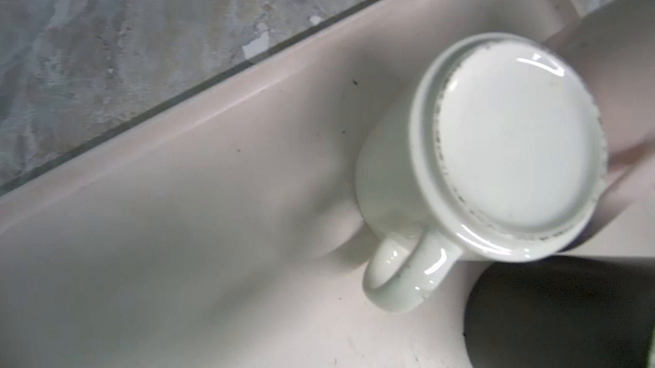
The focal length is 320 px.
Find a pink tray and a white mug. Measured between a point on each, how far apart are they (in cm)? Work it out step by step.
Pink tray: at (170, 261), depth ≈ 16.7 cm
White mug: at (480, 169), depth ≈ 11.3 cm
Offset in the image plane ≈ 14.0 cm
Depth offset = 16.7 − 11.3 = 5.4 cm
Straight-line distance = √(offset in the image plane² + depth offset²) = √(14.0² + 5.4²) = 15.0 cm
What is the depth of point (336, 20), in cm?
20.1
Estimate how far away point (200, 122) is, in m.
0.177
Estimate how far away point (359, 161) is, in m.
0.182
